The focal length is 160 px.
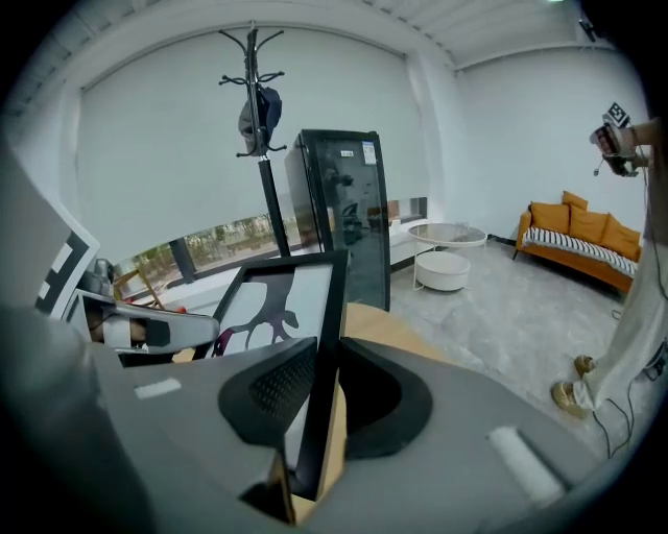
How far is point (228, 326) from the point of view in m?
0.134

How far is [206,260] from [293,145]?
41.67 inches

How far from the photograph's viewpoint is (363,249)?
0.738 metres

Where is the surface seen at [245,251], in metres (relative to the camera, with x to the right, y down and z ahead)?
(-0.671, -0.053, 1.160)

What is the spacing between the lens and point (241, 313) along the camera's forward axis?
0.457 ft

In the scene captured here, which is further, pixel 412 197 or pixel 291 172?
pixel 412 197

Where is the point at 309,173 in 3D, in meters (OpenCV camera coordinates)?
(-0.080, -0.321, 0.551)

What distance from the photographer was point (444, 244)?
0.804 m

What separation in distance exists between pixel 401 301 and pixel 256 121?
1290 mm

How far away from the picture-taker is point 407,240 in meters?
1.378

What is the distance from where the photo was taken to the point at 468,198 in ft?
5.315

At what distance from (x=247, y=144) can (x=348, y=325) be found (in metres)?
0.811

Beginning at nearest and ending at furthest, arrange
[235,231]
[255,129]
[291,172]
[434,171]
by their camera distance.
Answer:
[255,129] → [291,172] → [235,231] → [434,171]

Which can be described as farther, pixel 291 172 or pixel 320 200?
pixel 291 172

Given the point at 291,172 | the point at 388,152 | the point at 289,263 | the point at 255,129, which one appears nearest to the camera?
the point at 289,263

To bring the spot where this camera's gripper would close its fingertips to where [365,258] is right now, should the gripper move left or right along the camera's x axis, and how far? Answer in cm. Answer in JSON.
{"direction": "right", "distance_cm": 17.9}

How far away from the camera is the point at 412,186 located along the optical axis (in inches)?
57.61

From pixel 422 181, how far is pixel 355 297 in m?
1.544

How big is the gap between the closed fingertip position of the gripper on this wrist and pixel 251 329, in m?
0.070

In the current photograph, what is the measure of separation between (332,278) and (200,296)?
107.2 centimetres

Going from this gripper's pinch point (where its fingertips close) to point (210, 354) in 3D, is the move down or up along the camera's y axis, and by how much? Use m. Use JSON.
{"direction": "down", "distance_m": 0.040}

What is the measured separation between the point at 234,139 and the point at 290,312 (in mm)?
1234

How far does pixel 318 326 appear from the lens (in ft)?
0.386

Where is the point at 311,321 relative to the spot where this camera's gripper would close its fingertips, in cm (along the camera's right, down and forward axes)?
(-0.8, -0.2, 1.5)

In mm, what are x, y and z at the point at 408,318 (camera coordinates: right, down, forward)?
(482, 372, 884)

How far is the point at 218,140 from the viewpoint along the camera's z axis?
2.489ft

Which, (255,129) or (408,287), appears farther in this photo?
(408,287)
